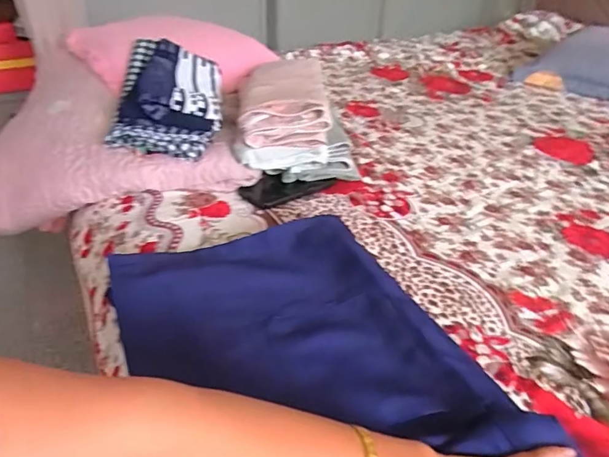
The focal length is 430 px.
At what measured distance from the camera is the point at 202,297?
468 mm

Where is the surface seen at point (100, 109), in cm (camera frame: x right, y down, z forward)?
(-33.6, -19.6, 71.2)

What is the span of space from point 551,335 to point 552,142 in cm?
58.4

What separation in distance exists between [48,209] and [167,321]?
1.207ft

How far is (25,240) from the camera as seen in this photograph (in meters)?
1.492

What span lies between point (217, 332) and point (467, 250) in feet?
1.210

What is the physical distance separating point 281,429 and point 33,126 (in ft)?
2.256

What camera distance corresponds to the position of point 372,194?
0.715 metres

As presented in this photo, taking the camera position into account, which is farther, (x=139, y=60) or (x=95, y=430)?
(x=139, y=60)

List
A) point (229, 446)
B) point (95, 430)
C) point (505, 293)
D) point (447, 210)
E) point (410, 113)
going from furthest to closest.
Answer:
1. point (410, 113)
2. point (447, 210)
3. point (505, 293)
4. point (229, 446)
5. point (95, 430)

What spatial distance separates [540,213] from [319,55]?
91.4 centimetres

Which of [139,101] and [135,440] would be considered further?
[139,101]

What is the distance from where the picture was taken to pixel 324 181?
2.434ft

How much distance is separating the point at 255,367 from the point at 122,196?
0.388 m

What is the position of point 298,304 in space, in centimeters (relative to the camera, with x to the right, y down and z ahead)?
(-0.7, 8.5, 48.8)

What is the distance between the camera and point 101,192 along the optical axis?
2.169 feet

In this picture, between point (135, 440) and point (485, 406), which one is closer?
point (135, 440)

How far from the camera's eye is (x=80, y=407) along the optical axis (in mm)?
205

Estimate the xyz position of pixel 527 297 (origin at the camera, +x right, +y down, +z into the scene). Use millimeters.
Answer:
(276, 85, 538)

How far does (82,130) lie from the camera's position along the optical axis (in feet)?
2.215

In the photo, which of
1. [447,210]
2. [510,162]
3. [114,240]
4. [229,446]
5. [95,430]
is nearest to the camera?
[95,430]

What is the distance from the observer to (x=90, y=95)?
720mm

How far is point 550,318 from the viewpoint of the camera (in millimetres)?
509
